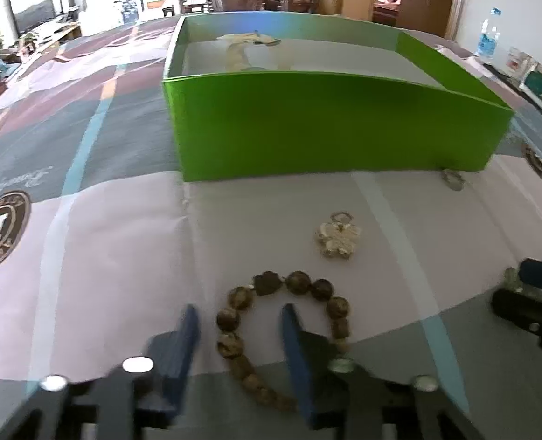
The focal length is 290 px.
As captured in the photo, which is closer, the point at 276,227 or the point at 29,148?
the point at 276,227

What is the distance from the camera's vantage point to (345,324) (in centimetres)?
12.4

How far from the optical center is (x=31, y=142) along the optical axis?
21.1 centimetres

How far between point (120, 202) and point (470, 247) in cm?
23.8

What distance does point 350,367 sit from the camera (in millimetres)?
75

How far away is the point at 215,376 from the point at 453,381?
121 millimetres

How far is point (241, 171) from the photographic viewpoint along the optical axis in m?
0.179

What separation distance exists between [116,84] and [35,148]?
130 mm

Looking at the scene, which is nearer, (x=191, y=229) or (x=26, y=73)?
(x=191, y=229)

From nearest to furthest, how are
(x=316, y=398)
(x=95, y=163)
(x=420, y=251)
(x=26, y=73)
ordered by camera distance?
(x=316, y=398)
(x=420, y=251)
(x=95, y=163)
(x=26, y=73)

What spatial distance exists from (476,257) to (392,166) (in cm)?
9.1

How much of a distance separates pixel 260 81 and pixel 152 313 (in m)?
0.125

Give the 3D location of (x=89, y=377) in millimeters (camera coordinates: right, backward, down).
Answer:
(-82, -97, 72)

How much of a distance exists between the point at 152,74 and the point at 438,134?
0.309m

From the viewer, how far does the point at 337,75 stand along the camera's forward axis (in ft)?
0.445

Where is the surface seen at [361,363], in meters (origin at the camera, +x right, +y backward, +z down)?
(0.043, -0.116, 0.065)

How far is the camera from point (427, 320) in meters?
0.130

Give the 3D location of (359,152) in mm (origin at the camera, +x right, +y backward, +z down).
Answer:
(60, -183, -45)

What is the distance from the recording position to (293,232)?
159 millimetres

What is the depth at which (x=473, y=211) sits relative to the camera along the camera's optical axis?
7.37 inches

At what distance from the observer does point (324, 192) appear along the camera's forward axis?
0.596 feet

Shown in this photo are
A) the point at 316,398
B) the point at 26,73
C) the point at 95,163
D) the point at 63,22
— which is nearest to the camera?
the point at 316,398

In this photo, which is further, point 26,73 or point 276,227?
point 26,73
